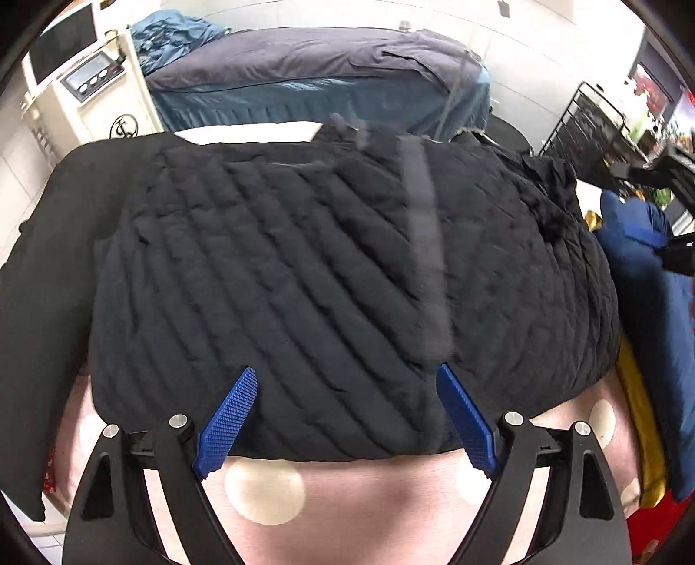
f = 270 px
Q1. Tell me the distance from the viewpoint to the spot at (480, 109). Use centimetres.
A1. 71 centimetres.

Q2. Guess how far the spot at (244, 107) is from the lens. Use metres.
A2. 0.81 metres.

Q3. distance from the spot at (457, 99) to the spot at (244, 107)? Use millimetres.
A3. 789 millimetres.

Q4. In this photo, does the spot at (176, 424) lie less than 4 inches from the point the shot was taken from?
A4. Yep.

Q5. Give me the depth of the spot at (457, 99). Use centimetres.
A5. 62 centimetres.

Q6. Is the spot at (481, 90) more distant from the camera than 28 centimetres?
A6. Yep.

